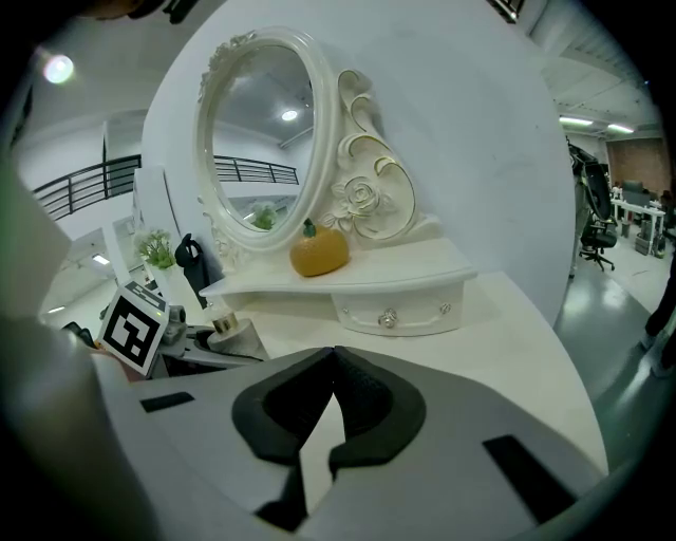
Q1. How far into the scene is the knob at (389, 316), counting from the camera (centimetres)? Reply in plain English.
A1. Maybe 17.6 centimetres.

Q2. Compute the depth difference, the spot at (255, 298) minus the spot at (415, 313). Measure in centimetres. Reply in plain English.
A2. About 32.1 centimetres.

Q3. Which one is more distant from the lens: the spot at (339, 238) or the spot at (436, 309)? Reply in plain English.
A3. That would be the spot at (339, 238).

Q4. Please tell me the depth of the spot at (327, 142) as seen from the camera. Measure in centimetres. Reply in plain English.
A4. 23.0 centimetres or so.

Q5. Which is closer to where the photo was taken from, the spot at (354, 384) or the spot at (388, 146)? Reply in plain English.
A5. The nearer one is the spot at (354, 384).

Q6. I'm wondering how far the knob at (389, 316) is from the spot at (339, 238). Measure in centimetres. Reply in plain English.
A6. Roughly 13.4 centimetres.

